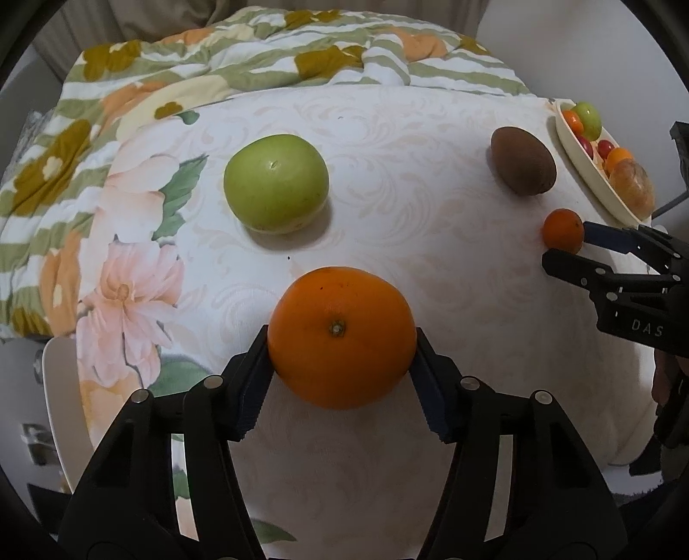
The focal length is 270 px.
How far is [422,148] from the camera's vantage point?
180 mm

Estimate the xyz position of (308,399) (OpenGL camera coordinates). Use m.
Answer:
(-0.013, -0.049, -0.086)

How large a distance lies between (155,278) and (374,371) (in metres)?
0.134

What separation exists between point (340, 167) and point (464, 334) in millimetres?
127

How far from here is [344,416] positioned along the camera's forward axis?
0.113 metres

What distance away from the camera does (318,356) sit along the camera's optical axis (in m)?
0.082

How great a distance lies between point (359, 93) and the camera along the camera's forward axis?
202mm

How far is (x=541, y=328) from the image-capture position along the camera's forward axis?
0.441 ft

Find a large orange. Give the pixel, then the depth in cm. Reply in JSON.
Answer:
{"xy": [342, 336], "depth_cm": 8.3}

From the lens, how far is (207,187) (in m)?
0.155

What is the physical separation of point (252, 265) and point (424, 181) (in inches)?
4.77

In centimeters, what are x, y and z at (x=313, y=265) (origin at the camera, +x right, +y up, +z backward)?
(-1.6, -0.1, -14.1)

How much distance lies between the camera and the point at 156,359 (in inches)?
4.48

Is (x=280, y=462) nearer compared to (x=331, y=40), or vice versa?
(x=280, y=462)

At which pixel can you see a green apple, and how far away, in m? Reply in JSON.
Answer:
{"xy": [275, 182], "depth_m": 0.108}

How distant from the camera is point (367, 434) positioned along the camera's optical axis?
110 millimetres

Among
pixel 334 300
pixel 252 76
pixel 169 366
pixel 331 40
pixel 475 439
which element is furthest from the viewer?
pixel 331 40

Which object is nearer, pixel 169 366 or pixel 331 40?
pixel 169 366

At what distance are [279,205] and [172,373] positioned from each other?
0.347ft
